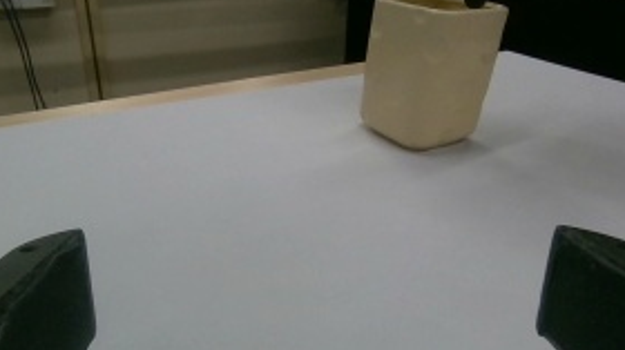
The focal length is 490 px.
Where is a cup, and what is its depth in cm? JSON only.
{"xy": [431, 67], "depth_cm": 35.4}
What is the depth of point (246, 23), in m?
1.643
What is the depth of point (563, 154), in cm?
40.2
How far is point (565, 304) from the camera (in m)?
0.091
